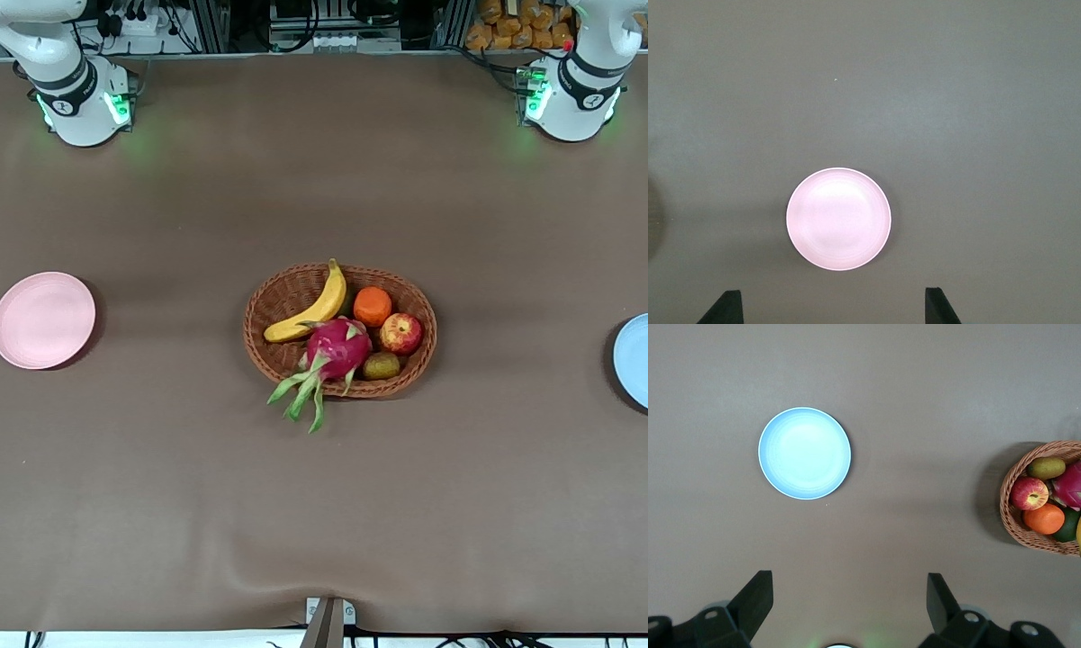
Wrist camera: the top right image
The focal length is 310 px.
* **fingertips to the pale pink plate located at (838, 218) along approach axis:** 43 centimeters.
